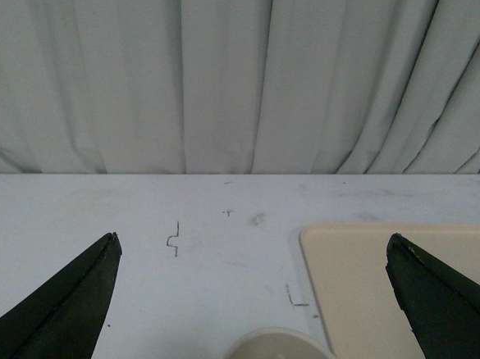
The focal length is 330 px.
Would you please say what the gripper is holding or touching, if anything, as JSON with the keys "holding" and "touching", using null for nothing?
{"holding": null, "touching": null}
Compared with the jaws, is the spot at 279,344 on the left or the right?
Right
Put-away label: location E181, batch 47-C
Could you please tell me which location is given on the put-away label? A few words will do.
Location E181
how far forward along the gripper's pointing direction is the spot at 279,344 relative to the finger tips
Around 7.4 centimetres
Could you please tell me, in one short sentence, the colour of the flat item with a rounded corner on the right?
It is beige.
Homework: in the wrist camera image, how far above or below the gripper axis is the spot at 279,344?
17.9 centimetres down
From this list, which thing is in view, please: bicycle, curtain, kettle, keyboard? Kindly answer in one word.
Curtain
